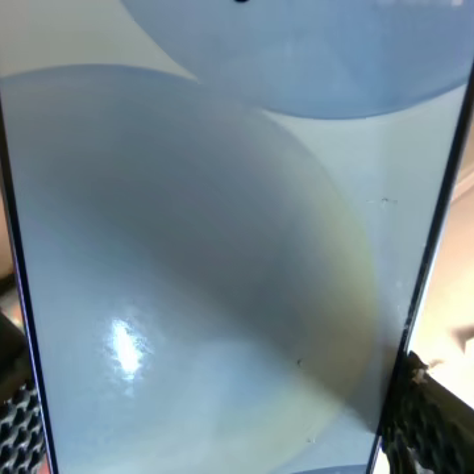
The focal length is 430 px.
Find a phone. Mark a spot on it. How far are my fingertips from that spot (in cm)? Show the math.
Where the fingertips would meet: pixel (194, 389), depth ≈ 9.5 cm
Phone: pixel (231, 132), depth ≈ 7.1 cm
Forward = object depth - fingertip depth = 7.1 - 9.5 = -2.4 cm
Right of the fingertips ≈ 0.6 cm
Down from the fingertips ≈ -5.1 cm
Straight-line distance = √(forward² + right² + down²) = √((-2.4)² + 0.6² + (-5.1)²) = 5.7 cm
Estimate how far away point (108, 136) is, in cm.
7.1
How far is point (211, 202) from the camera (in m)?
0.07
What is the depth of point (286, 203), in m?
0.07
